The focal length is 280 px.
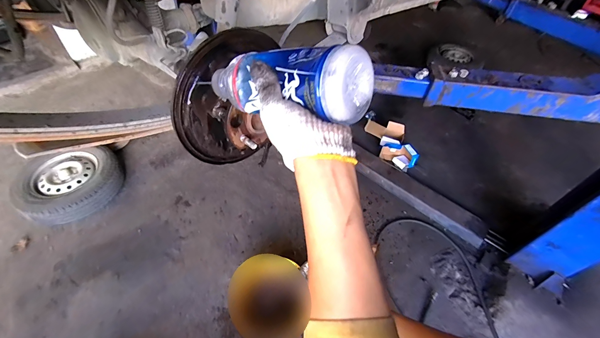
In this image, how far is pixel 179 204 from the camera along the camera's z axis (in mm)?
1754

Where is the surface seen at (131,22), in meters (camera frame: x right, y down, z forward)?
(-0.454, -0.394, 0.753)

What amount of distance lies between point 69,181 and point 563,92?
7.450ft

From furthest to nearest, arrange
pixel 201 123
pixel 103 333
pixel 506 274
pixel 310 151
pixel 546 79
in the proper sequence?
pixel 506 274
pixel 103 333
pixel 546 79
pixel 201 123
pixel 310 151

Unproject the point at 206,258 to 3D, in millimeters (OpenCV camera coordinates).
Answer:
(-505, 487, 1516)

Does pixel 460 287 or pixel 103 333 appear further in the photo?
pixel 460 287

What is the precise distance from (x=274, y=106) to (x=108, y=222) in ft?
5.791

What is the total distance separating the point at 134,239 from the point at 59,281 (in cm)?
37.7

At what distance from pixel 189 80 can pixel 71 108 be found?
2.415 metres

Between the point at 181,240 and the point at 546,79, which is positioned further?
the point at 181,240

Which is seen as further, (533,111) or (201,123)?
(533,111)

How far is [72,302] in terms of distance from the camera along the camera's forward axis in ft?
4.487

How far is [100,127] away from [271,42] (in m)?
0.318

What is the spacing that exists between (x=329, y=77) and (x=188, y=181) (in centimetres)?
192.0

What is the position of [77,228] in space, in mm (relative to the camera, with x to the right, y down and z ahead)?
(-1270, 337, 1596)

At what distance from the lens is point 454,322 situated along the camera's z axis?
135.8 centimetres

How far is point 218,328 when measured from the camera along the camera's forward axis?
1308 millimetres

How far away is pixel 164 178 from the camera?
1978mm

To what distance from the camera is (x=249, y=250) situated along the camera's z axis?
1.607 meters

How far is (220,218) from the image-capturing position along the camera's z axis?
5.539 ft

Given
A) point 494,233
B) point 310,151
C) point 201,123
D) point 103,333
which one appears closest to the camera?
point 310,151

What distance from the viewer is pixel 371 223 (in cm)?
165.6

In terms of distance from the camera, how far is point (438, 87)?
79.5 cm
